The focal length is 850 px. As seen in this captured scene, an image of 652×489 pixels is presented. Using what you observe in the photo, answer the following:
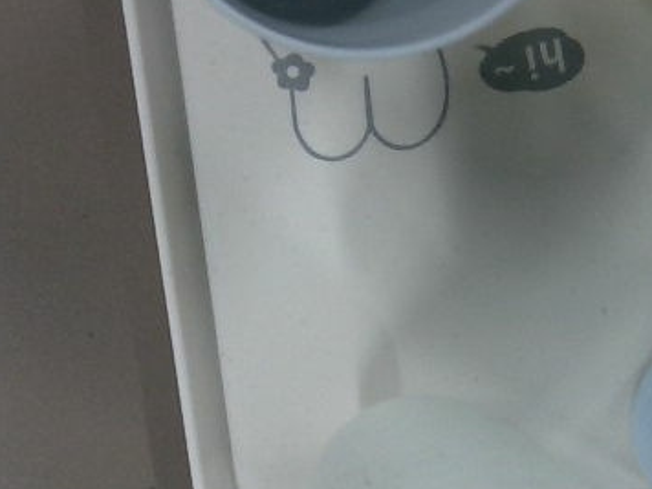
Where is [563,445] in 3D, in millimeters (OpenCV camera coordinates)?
(68, 58, 255)

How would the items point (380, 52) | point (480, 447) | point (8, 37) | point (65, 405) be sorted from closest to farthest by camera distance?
point (380, 52) → point (480, 447) → point (8, 37) → point (65, 405)

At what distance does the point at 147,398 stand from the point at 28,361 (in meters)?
0.034

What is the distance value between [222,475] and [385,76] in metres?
0.117

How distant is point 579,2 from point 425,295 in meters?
0.088

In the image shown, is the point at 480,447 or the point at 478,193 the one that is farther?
the point at 478,193

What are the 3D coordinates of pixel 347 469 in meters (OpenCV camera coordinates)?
(0.005, 0.051, 0.195)

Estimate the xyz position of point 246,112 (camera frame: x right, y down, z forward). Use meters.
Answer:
(-0.021, -0.034, 0.220)

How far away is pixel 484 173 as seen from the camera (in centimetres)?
23.4

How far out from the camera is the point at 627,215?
0.243 meters

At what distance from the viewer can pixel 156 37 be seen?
0.210 metres

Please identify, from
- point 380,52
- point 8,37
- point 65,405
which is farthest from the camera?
point 65,405

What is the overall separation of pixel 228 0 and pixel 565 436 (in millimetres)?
171

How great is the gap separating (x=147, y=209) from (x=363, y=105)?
0.063 m

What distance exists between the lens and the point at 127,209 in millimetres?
221

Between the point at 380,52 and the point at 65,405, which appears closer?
the point at 380,52

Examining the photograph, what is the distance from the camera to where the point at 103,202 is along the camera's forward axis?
0.720 feet

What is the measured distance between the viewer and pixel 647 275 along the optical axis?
24.8 cm

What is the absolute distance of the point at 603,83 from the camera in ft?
0.768

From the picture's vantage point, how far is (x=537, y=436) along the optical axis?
0.253 meters

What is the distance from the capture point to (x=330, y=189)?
0.228m

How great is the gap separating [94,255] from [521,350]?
0.122 m
